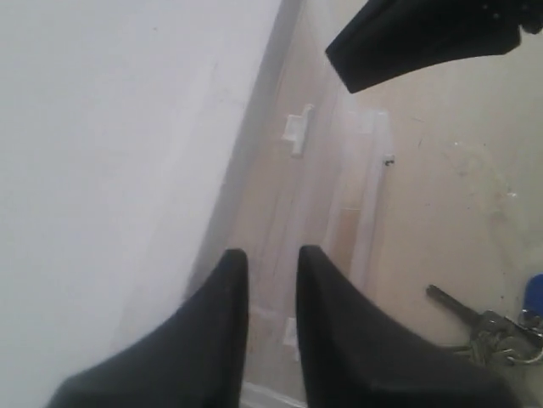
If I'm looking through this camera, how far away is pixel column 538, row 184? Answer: 32.4 cm, roughly.
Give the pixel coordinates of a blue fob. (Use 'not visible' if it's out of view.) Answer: column 534, row 293
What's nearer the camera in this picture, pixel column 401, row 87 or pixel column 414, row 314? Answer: That's pixel column 414, row 314.
